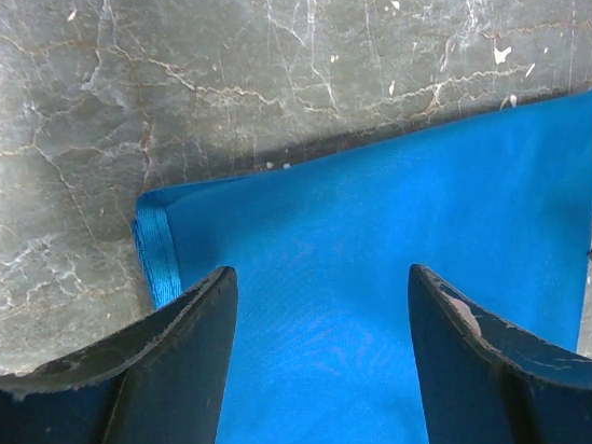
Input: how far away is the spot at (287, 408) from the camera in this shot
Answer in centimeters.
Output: Approximately 21.7 centimeters
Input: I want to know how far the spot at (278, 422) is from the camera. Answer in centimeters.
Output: Approximately 21.8 centimeters
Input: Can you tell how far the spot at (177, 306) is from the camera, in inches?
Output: Approximately 4.3 inches
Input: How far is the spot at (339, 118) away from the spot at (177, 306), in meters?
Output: Approximately 0.108 meters
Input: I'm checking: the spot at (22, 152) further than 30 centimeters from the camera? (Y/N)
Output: N
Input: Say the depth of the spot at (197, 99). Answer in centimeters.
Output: Approximately 16.1 centimeters
